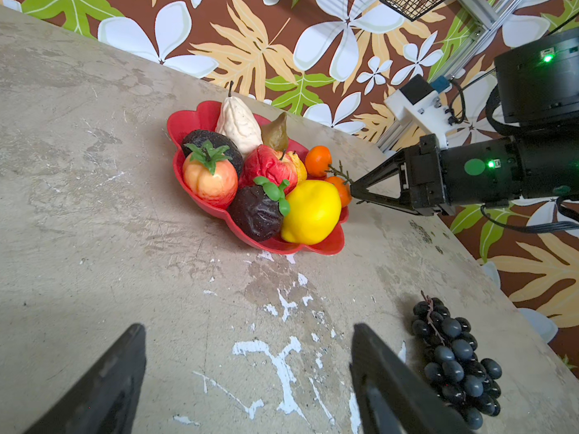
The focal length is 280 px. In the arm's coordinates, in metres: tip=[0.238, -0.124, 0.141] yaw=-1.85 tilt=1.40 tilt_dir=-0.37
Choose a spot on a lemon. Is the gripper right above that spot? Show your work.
Lemon: at (315, 203)
Going straight down, the gripper lands: below the image
Gap right in the image: about 0.117 m
Gap up in the image: about 0.187 m
Image right, in the arm's axes = (cos(yaw), sin(yaw)) = (cos(-1.85), sin(-1.85)) = (-0.276, -0.961)
Image up, in the arm's axes = (-sin(yaw), cos(yaw)) = (0.961, -0.276)
Move = gap right * image right + gap up * image up = 0.117 * (-0.276, -0.961) + 0.187 * (0.961, -0.276) = (0.147, -0.164) m
Target = tip + move = (0.238, -0.124) + (0.147, -0.164) = (0.385, -0.288) m
Length of the move = sqrt(0.147^2 + (-0.164)^2) = 0.220 m
Lined up (within 0.02 m)? 0.220 >= 0.02, so no
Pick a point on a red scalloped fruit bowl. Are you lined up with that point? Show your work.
Red scalloped fruit bowl: at (186, 120)
Going straight down, the gripper lands: below the image
Gap right in the image: about -0.040 m
Gap up in the image: about 0.276 m
Image right, in the arm's axes = (cos(yaw), sin(yaw)) = (cos(-1.85), sin(-1.85)) = (-0.276, -0.961)
Image up, in the arm's axes = (-sin(yaw), cos(yaw)) = (0.961, -0.276)
Move = gap right * image right + gap up * image up = -0.040 * (-0.276, -0.961) + 0.276 * (0.961, -0.276) = (0.276, -0.038) m
Target = tip + move = (0.238, -0.124) + (0.276, -0.038) = (0.514, -0.162) m
Length of the move = sqrt(0.276^2 + (-0.038)^2) = 0.279 m
Lined up (within 0.02 m)? 0.279 >= 0.02, so no
